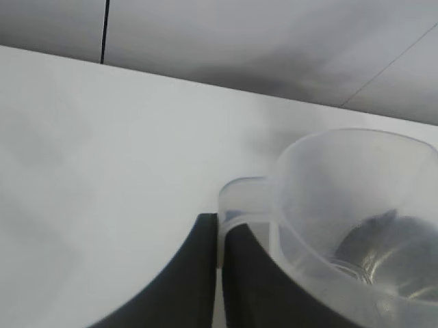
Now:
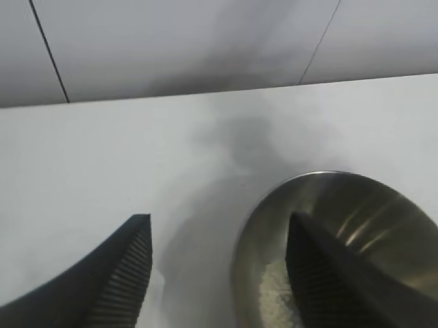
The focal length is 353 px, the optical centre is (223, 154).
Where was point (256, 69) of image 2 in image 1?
[307, 81]
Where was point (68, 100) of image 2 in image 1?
[102, 61]
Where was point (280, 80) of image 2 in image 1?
[324, 99]
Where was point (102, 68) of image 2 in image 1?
[155, 36]
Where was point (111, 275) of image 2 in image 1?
on the gripper
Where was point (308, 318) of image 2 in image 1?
on the gripper
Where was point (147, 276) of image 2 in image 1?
on the gripper
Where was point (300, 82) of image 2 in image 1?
[341, 106]
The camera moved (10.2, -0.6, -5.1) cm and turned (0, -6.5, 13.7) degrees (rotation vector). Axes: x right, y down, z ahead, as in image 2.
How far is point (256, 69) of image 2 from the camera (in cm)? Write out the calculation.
In image 1: (307, 81)
Lens distortion: small
With the camera's turn undone = (307, 81) rotated by (0, 6.5, -13.7) degrees = (330, 55)
Shift in x = 330 - 256 = 74 px
Pixels from centre = 330 - 223 = 107 px
Depth = (focal length · move right - pixels from centre · move ahead) / shift = (353 · 10.2 - 107 · (-5.1)) / 74 = (3600.6 - (-545.7)) / 74 = 4146.3 / 74 = 56.0 cm
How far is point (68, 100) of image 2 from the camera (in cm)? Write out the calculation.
In image 1: (102, 61)
Lens distortion: small
With the camera's turn undone = (102, 61) rotated by (0, 6.5, -13.7) degrees = (127, 90)
Shift in x = 127 - 68 = 59 px
Pixels from centre = 127 - 223 = -96 px
Depth = (focal length · move right - pixels from centre · move ahead) / shift = (353 · 10.2 - (-96) · (-5.1)) / 59 = (3600.6 - 489.6) / 59 = 3111 / 59 = 52.7 cm
